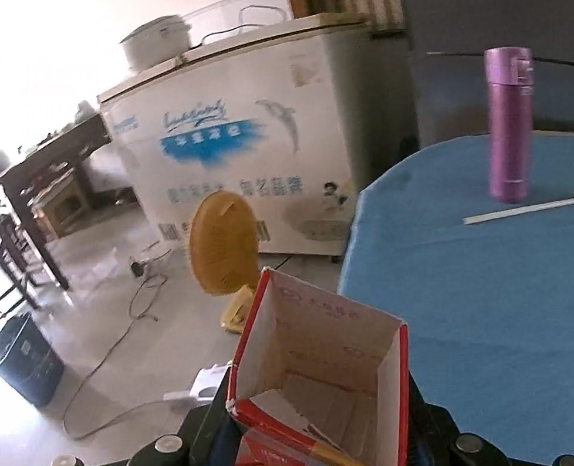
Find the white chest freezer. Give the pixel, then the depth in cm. (x=233, y=145), 123.8 centimetres
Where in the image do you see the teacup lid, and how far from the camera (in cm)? I can't find the teacup lid in this picture.
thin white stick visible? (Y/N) Y
